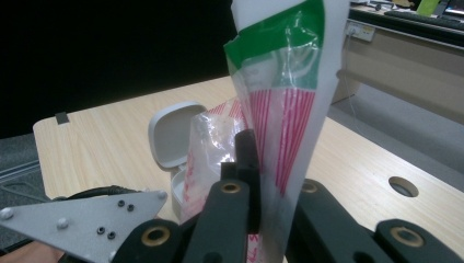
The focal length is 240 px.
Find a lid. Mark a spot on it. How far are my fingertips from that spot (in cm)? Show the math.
Where the fingertips would meet: at (250, 145), depth ≈ 11.2 cm
Lid: at (170, 123), depth ≈ 25.6 cm
Ahead = object depth − fingertip depth = 25.6 − 11.2 = 14.4 cm
Right of the fingertips ≈ -7.5 cm
Down from the fingertips ≈ -1.5 cm
Distance = √(ahead² + right² + down²) = √(14.4² + (-7.5)² + (-1.5)²) = 16.3 cm
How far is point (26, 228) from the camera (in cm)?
13.0
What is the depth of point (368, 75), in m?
1.57
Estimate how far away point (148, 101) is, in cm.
59.8
